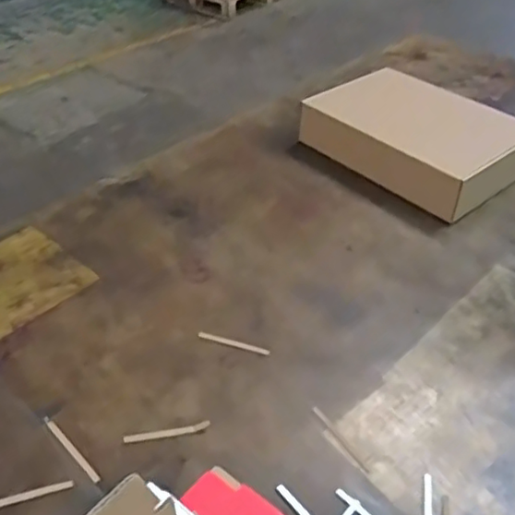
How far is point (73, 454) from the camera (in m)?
0.637
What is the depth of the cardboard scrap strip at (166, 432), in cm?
65.7
